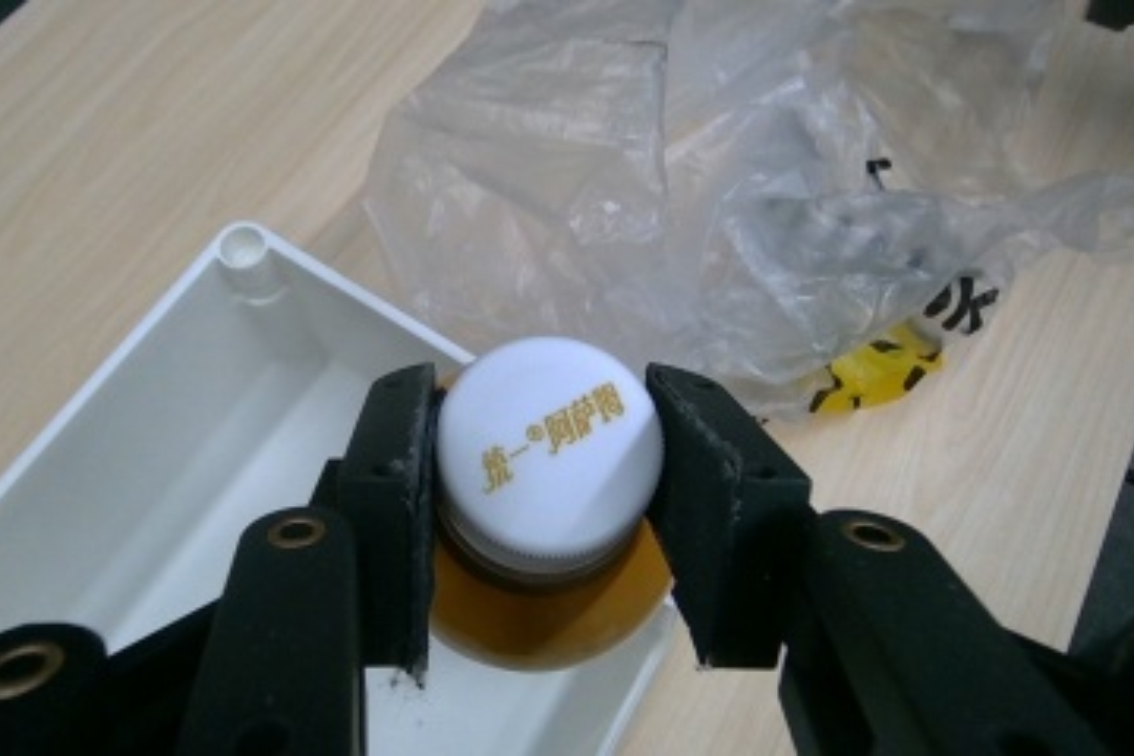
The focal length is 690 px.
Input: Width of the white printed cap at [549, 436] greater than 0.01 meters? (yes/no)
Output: yes
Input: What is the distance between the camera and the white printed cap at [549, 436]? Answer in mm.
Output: around 92 millimeters
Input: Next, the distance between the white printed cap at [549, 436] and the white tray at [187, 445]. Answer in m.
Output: around 0.233 meters
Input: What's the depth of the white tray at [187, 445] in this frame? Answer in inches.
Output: around 11.2 inches
